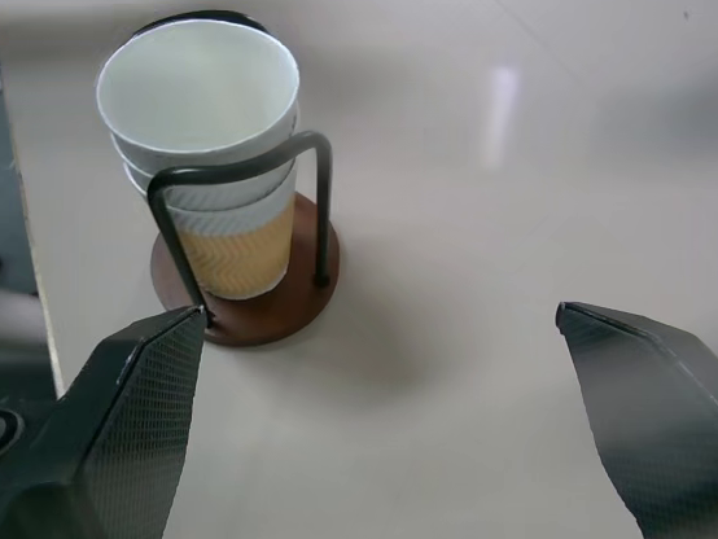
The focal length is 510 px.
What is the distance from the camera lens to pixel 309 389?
25.8 cm

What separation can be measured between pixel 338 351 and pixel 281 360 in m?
0.030

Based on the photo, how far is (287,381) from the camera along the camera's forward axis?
259 mm

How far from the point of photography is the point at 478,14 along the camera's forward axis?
1.413ft

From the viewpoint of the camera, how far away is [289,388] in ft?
0.844

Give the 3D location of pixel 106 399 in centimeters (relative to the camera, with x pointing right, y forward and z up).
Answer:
(-3.2, 6.3, -1.7)

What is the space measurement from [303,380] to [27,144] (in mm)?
246

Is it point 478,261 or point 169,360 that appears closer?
point 169,360

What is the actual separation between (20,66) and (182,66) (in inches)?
10.59

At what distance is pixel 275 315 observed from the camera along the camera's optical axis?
0.270 m

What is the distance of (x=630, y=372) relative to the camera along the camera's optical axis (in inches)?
3.18

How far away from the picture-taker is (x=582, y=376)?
0.095 metres

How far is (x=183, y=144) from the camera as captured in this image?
0.547 feet

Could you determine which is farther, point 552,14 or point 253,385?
point 552,14

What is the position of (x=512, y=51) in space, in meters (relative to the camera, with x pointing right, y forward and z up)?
(0.121, 0.408, 0.172)

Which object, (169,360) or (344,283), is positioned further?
(344,283)

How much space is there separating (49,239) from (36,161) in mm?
65

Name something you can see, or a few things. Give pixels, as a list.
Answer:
- paper cups [201, 131]
- wire cup holder [300, 305]
